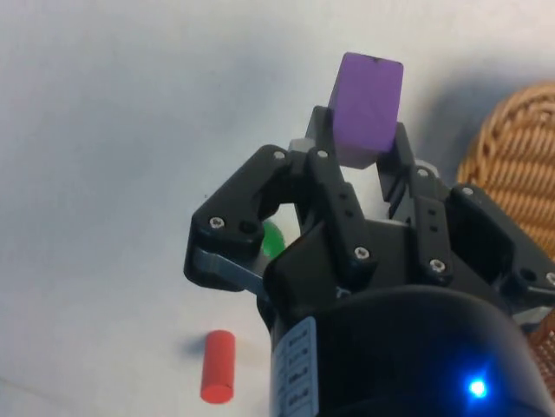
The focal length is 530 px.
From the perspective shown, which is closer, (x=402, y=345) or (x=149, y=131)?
(x=402, y=345)

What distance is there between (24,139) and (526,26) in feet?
1.108

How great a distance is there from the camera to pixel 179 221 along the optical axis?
0.416 metres

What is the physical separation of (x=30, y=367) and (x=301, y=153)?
1.464ft

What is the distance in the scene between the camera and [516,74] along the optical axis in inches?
13.67

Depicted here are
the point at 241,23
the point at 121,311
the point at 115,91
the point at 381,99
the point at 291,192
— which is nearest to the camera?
the point at 291,192

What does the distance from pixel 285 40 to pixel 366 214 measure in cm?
15.3

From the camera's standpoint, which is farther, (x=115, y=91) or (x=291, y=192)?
(x=115, y=91)

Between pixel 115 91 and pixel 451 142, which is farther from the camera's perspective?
pixel 451 142

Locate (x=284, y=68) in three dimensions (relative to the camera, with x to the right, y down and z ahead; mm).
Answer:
(3, -96, 341)

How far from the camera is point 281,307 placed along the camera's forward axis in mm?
132

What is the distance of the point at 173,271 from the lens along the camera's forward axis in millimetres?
449

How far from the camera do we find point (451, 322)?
111mm

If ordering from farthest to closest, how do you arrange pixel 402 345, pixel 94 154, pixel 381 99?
pixel 94 154, pixel 381 99, pixel 402 345

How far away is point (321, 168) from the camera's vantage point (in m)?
0.178

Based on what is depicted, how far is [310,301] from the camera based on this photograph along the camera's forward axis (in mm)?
130

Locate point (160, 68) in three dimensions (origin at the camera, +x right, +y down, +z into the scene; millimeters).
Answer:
(-76, -96, 339)

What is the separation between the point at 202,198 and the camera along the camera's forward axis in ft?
1.322

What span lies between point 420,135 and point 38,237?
304mm

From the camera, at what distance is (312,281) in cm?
13.7

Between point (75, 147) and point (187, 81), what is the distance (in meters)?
0.096

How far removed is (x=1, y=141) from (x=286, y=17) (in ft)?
0.703

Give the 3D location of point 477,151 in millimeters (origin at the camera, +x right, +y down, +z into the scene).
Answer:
(118, -39, 315)
